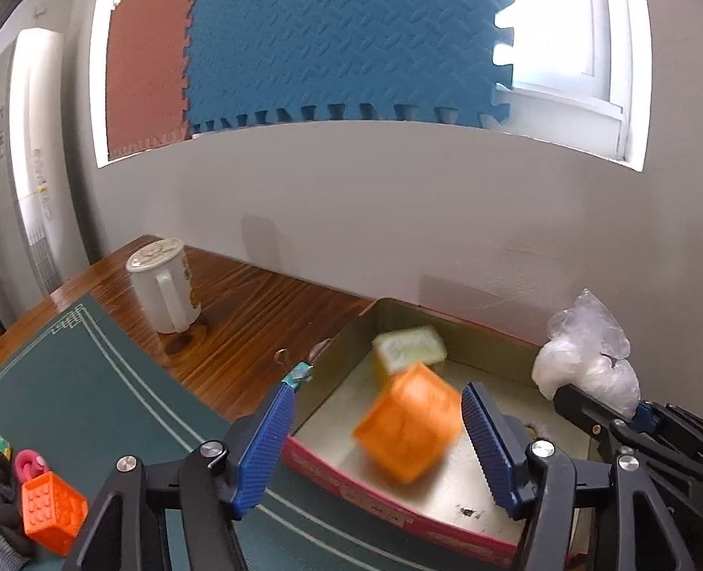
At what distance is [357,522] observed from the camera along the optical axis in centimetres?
17.1

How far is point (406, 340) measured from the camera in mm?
259

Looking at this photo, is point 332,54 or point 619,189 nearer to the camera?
point 619,189

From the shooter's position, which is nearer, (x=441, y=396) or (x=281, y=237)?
(x=441, y=396)

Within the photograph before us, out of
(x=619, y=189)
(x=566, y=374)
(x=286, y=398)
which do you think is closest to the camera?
(x=286, y=398)

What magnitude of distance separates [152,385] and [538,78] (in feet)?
1.734

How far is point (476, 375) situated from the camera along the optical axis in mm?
279

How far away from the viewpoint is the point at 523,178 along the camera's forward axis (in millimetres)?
241

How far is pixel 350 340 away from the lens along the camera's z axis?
27.3 centimetres

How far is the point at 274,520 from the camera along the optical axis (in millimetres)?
172

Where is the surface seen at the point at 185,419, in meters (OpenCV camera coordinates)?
(-0.160, 0.123, 0.248)

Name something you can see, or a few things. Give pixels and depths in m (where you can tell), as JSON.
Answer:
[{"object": "pale green box", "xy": [409, 350], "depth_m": 0.250}, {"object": "orange cube", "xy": [407, 423], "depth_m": 0.180}, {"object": "red-walled container", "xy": [373, 498], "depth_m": 0.147}, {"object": "green mat", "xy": [93, 404]}]

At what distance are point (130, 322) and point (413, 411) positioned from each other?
42.4 cm

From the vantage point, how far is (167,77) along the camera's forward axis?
46.2 centimetres

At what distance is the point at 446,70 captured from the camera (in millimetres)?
257

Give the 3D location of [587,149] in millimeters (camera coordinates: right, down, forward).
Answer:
(242, -150, 238)

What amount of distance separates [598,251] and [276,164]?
0.388m

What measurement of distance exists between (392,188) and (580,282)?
21.7 cm
